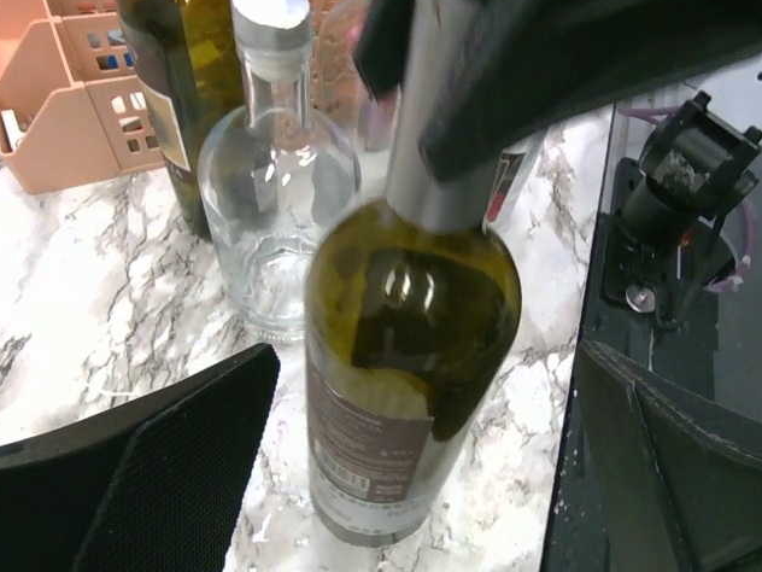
**Question:** Sideways distance, fingertips to the marble seen at (85, 315) in centimeters? Positive means left.
**Answer:** +25.0

**Question:** how much do we shift the wrist sideways to center the fingers on the wine bottle seen at (411, 311)
(Unit: centimeters) Positive means left.
**Answer:** +0.3

**Question:** How far must I push the gripper forward so the fingertips line up with the marble seen at (85, 315) in centimeters?
**Answer:** 14.2

**Question:** Depth estimate for the wine bottle seen at (411, 311), please. (Unit: centimeters)
**Answer:** 14.1

